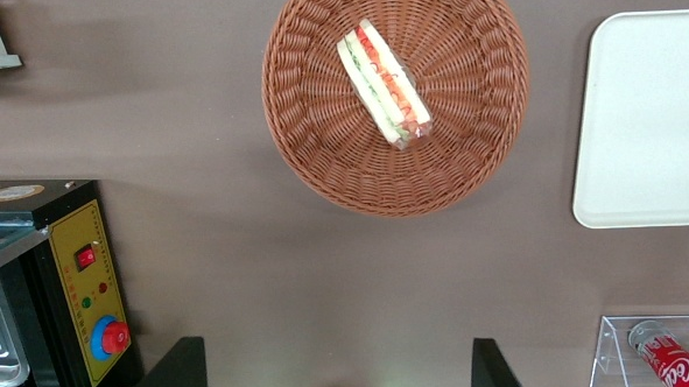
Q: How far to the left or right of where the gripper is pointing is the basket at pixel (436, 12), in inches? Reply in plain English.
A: The lateral offset of the basket at pixel (436, 12) from the gripper fingertips is 3.2 in to the right.
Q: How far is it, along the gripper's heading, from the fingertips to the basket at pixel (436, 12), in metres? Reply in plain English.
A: For the fingertips to be even with the basket at pixel (436, 12), the arm must advance 0.382 m.
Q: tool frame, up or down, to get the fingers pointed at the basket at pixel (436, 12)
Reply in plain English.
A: In the gripper's own frame, the vertical direction toward the basket at pixel (436, 12) is up.
